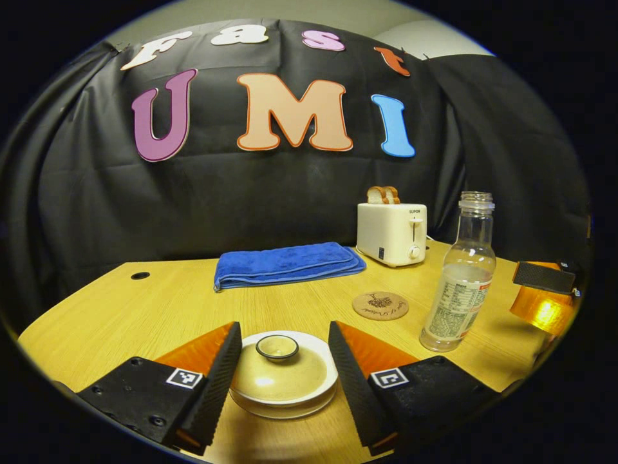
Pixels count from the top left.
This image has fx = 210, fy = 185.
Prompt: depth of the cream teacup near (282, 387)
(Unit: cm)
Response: 8.7 centimeters

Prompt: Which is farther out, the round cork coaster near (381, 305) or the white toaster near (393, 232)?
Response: the white toaster

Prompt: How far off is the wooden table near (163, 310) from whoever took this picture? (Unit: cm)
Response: 25.4 centimeters

